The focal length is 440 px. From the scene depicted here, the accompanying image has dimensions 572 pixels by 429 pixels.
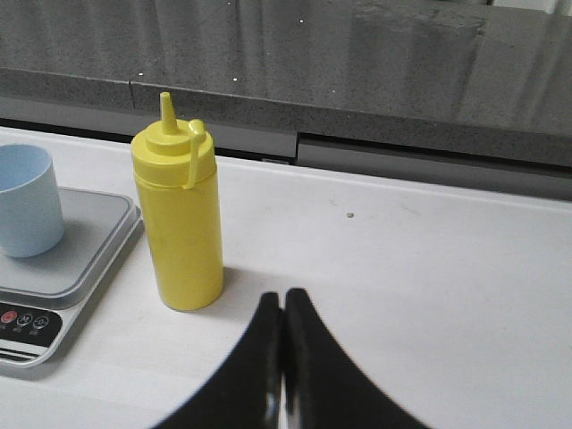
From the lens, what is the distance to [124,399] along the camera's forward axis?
340mm

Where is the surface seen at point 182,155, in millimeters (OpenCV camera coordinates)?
(-73, -35, 320)

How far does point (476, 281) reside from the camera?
1.487ft

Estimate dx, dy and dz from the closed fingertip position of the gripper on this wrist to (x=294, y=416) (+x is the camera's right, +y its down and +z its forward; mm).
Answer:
(-1, 9, -31)

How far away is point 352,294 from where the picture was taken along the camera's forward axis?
432 millimetres

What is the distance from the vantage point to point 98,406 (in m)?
0.335

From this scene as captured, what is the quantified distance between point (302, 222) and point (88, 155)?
319 mm

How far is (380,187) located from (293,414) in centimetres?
50.8

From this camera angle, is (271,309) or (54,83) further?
(54,83)

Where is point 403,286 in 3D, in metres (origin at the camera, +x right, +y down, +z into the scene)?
(0.121, 0.083, 0.443)

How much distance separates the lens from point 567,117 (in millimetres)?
549

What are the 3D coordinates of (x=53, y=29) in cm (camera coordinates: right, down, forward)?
(-37.7, -28.6, 72.9)

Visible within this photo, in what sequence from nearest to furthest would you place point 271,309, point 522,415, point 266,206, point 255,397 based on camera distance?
1. point 255,397
2. point 271,309
3. point 522,415
4. point 266,206

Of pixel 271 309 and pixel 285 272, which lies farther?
pixel 285 272

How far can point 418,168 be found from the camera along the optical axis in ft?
1.933

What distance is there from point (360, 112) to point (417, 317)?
25.4cm

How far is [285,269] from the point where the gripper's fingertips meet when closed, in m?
0.340

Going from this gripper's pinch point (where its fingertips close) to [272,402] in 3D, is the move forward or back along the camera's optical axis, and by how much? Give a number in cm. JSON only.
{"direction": "back", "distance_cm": 4.8}

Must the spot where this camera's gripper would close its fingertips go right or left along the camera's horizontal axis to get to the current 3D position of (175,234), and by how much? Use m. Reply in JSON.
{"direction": "left", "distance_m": 0.090}

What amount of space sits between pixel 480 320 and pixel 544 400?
0.082m

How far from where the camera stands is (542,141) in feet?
1.698

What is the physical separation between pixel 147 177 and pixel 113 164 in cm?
30.8

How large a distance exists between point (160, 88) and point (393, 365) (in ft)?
1.425

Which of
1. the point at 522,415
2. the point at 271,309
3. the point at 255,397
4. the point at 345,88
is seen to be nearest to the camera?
the point at 255,397

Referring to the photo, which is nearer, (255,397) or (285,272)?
(255,397)

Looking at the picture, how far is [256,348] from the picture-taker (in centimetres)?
8.4

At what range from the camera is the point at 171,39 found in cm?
71.4
